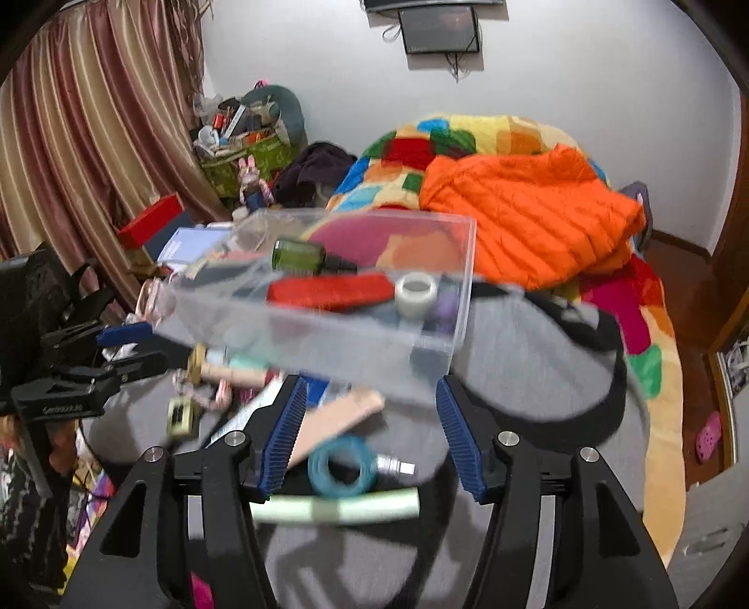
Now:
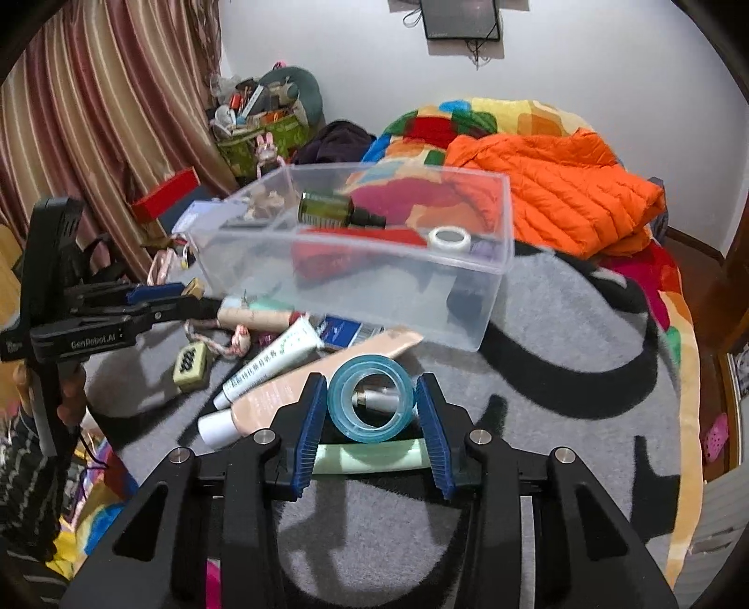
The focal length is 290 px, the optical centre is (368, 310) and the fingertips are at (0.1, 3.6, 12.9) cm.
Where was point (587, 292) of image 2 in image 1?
[554, 336]
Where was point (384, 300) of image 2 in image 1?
[351, 356]
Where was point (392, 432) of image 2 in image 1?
[362, 488]
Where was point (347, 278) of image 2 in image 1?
[317, 334]
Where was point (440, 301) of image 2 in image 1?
[403, 358]
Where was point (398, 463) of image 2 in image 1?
[373, 513]
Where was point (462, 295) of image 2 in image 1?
[423, 352]
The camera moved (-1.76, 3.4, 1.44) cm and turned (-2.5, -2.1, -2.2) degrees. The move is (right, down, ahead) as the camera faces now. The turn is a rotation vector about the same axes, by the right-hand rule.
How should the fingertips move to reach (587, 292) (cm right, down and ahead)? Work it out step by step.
Same point in image 1: (554, 336)
Lens distortion: too large to triangulate
Depth by eye ≈ 18.8 cm
Right of the camera ≈ 18.1 cm
Down from the camera ≈ -1.5 cm
From the fingertips = (right, down, depth) - fingertips = (18.1, -1.5, 18.8) - (0.1, 3.6, 12.9) = (18.0, -5.1, 5.9) cm
Between the fingers? no
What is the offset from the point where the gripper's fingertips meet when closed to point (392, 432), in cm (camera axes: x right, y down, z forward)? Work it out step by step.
Same point in image 1: (362, 488)
Lens distortion: too large to triangulate
Depth by eye ≈ 11.6 cm
Right of the camera ≈ 1.0 cm
Down from the camera ≈ 5.2 cm
From the fingertips = (right, down, depth) - fingertips = (1.0, 5.2, 11.6) - (0.1, 3.6, 12.9) = (0.9, 1.6, -1.3) cm
Between the fingers? maybe
